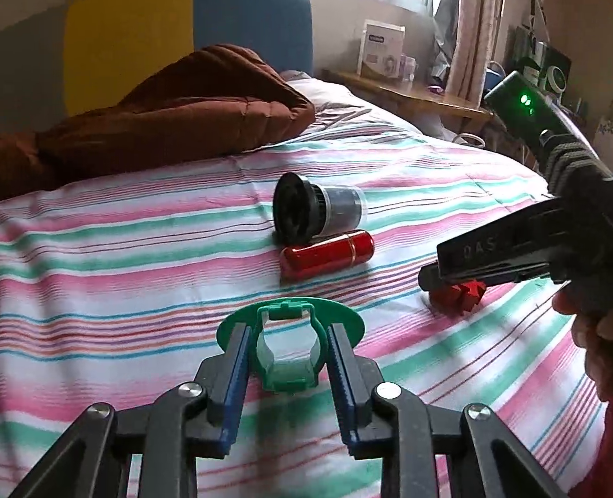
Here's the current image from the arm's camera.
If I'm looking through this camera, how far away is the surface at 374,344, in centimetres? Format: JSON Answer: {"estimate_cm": 17.7}
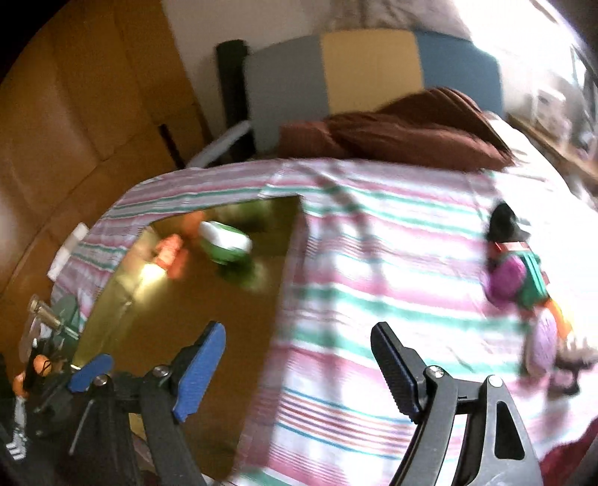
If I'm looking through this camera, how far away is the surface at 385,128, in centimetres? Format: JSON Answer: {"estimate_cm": 35.8}
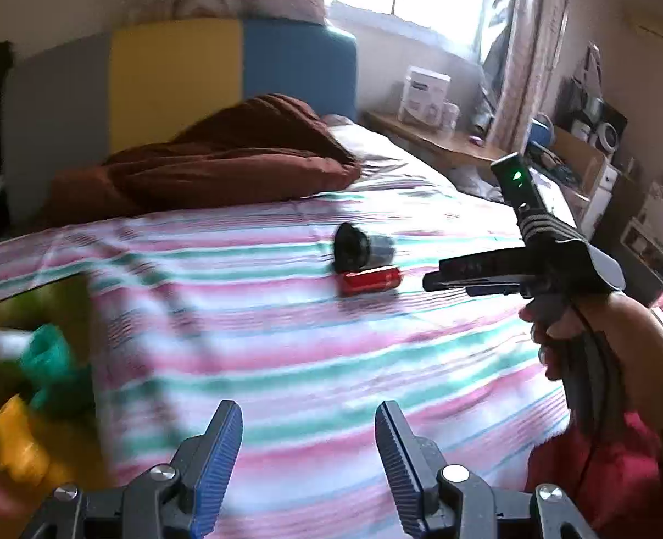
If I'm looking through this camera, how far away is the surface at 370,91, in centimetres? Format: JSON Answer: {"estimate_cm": 128.9}
